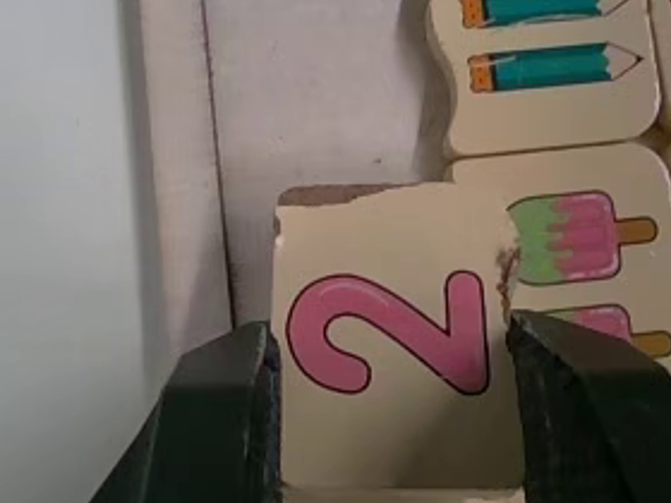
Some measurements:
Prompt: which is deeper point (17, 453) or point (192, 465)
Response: Ranking point (17, 453) and point (192, 465) by depth, the farther comes out as point (17, 453).

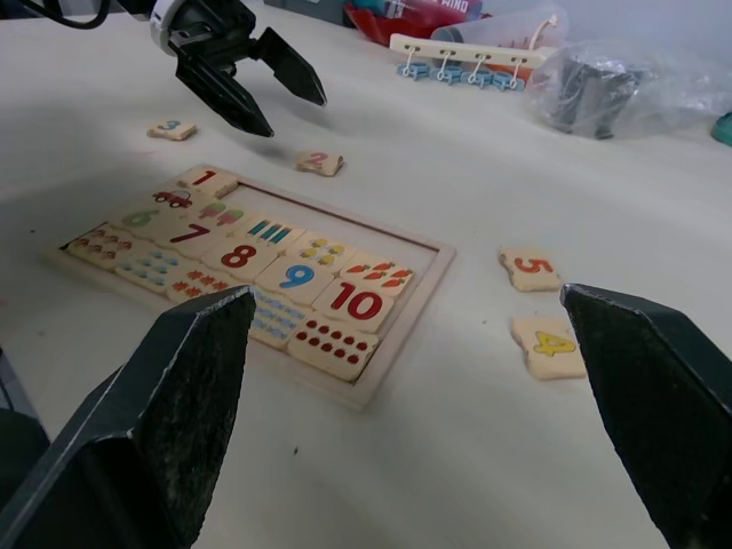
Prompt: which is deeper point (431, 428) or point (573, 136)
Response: Ranking point (431, 428) and point (573, 136) by depth, the farther comes out as point (573, 136).

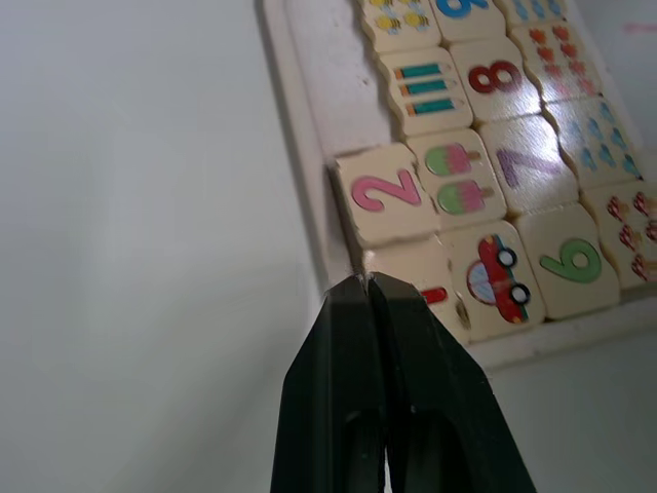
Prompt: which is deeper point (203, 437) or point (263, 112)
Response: Ranking point (203, 437) and point (263, 112) by depth, the farther comes out as point (263, 112).

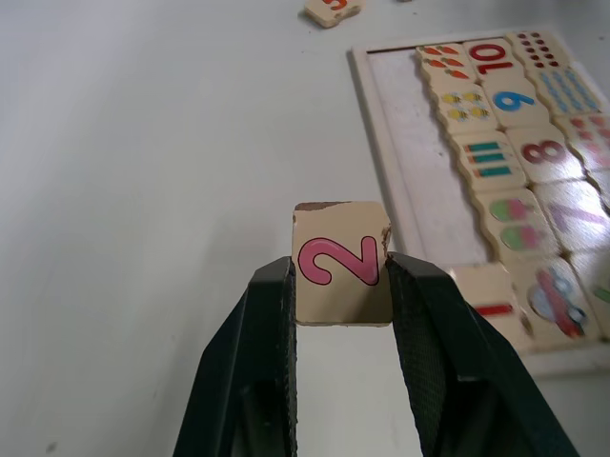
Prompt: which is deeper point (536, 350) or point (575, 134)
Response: Ranking point (536, 350) and point (575, 134) by depth, the farther comes out as point (575, 134).

